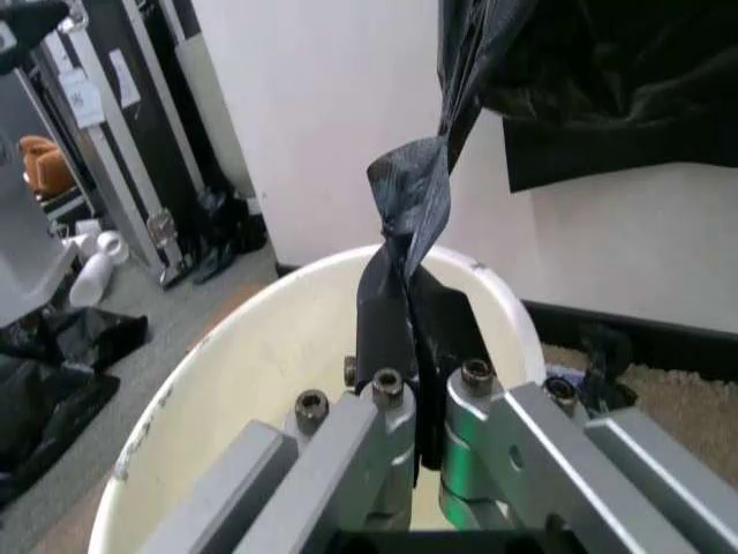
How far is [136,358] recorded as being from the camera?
37.72 inches

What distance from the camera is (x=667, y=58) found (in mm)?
337

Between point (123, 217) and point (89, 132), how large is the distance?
21.5 cm

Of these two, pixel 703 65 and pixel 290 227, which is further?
pixel 290 227

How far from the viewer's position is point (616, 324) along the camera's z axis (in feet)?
1.59

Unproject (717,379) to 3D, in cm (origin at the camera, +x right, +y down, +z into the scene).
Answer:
(40.9, 8.6, 43.3)

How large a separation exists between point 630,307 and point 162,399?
1.722ft

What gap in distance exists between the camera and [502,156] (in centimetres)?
49.7

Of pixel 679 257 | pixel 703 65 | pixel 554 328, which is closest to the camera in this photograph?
pixel 703 65

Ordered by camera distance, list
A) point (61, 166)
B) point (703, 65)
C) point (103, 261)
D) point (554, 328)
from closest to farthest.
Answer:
point (703, 65), point (554, 328), point (103, 261), point (61, 166)

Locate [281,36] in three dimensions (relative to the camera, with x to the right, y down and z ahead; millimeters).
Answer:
(-143, -314, 644)

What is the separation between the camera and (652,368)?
18.55 inches

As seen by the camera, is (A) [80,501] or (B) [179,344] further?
(B) [179,344]

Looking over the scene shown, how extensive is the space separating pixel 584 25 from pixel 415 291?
0.36 metres

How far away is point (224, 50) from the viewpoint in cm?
75.0

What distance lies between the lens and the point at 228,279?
1134 millimetres

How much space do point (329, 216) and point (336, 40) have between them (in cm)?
25.6

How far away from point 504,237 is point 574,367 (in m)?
0.16

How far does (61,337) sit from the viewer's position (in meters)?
0.98

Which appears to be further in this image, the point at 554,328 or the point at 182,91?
the point at 182,91

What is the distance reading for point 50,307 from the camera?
1.34 m

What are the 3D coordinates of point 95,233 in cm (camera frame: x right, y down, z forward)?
(-129.9, -16.9, 179.5)
